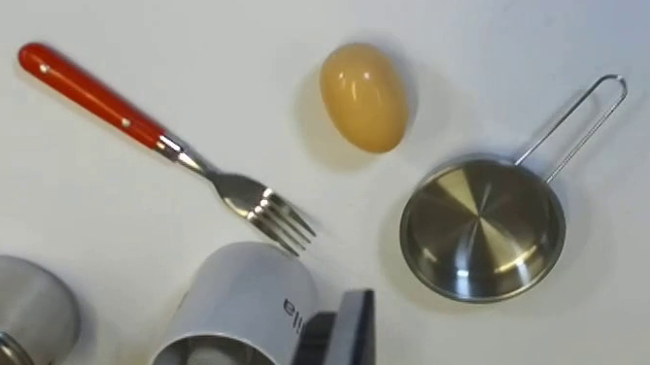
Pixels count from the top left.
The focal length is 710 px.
How far into the scene is the red-handled fork at 100,101, counting from the camera (centimetres)? Number only.
Answer:
43.3
Is it the spot at 527,80 or the spot at 42,318 that's farther from the camera?
Answer:
spot at 42,318
What's the range from the camera to the egg at 365,99 (centimetres)? Number only.
Answer:
38.1
Estimate how far from the lens the spot at 521,286 is. In centimetres, please. Number only.
Answer:
41.9
how far between the red-handled fork at 100,101 and the small steel pan at 482,230
In centimetres, please. Number only.
Answer:
23.1
Along the viewing direction, how far away is the small steel pan at 482,230 (centimetres)? Number only.
Answer:
41.7
How far off is the spot at 471,327 from whoever took this picture (centimetres)? Number only.
Answer:
47.6
